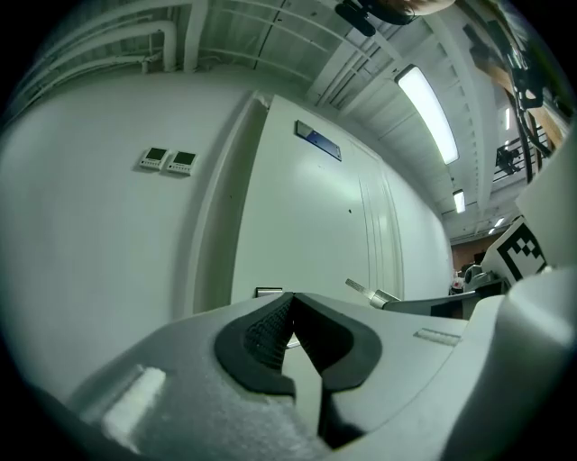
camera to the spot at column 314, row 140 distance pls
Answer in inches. 22.5 in
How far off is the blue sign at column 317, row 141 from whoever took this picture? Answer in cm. 58.1 cm
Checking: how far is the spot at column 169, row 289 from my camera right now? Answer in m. 0.247 m
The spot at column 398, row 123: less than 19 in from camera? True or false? false
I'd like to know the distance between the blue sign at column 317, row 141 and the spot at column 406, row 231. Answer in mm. 858 mm
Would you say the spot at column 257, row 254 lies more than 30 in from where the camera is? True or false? false
